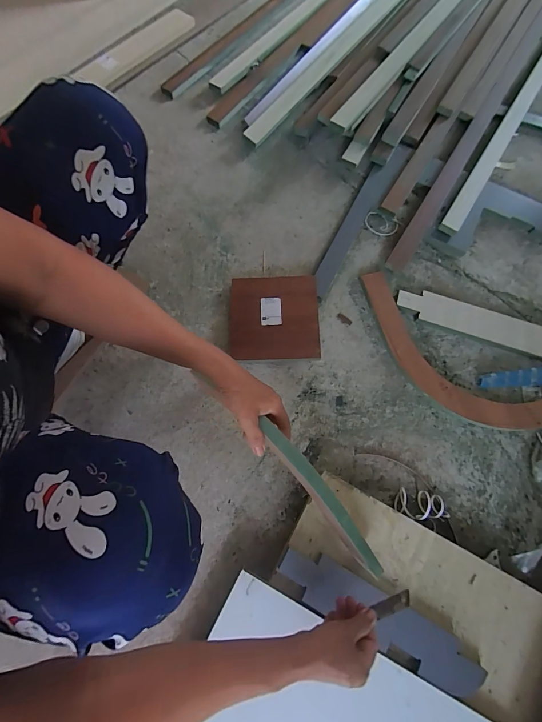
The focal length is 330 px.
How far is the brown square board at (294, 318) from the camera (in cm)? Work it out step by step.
Opposite edges: (228, 318), (318, 318)
Physical size ≈ 18.5 cm
Size in the image = 318 − 228 = 90 px
Depth = focal length × physical size ÷ size in the image = 330 × 18.5 ÷ 90 = 67.8 cm
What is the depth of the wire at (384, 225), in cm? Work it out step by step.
Opposite edges: (364, 224), (400, 224)
Physical size ≈ 8.6 cm
Size in the image = 400 − 364 = 36 px
Depth = focal length × physical size ÷ size in the image = 330 × 8.6 ÷ 36 = 78.8 cm
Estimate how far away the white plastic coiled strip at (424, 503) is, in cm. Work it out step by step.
Opposite edges: (393, 508), (449, 514)
Physical size ≈ 9.9 cm
Size in the image = √((449 − 393)² + (514 − 508)²) = 56 px
Depth = focal length × physical size ÷ size in the image = 330 × 9.9 ÷ 56 = 58.3 cm
